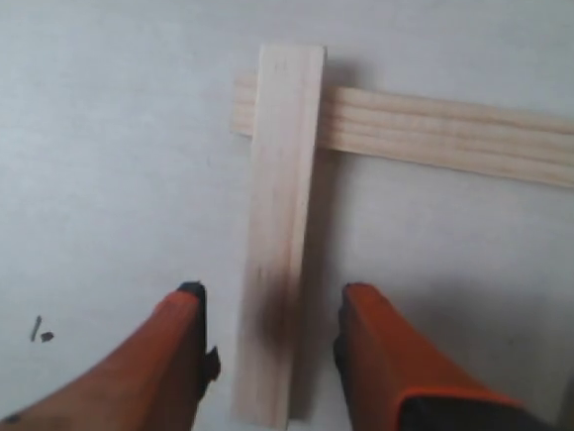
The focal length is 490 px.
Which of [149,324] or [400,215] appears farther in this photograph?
[400,215]

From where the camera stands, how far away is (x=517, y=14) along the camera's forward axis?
130mm

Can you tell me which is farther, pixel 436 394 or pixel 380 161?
pixel 380 161

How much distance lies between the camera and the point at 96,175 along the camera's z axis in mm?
152

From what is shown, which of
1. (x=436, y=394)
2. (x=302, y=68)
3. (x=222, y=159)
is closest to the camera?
(x=436, y=394)

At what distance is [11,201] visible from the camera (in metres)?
0.158

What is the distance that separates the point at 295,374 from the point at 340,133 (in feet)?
0.234

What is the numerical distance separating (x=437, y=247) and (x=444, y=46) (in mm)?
56

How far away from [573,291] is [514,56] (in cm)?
6.5

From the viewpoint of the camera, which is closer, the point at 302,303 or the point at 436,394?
the point at 436,394

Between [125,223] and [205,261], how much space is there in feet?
0.093

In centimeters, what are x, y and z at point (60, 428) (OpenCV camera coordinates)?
(-2.8, 2.6, 6.2)

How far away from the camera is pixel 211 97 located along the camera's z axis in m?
0.144

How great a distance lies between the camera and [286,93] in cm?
12.7

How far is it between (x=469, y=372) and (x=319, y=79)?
9.0 centimetres

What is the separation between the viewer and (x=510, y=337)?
0.137 m

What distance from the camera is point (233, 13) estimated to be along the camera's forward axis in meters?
0.142

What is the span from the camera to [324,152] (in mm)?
140

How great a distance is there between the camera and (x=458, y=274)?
0.137m

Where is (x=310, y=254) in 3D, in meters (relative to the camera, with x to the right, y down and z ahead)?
(0.007, 0.011, 0.143)

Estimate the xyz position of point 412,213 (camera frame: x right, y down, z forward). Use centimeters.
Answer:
(3.5, -0.1, 13.8)

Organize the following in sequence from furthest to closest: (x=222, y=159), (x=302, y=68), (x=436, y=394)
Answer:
(x=222, y=159)
(x=302, y=68)
(x=436, y=394)

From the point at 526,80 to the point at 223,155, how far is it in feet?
0.283
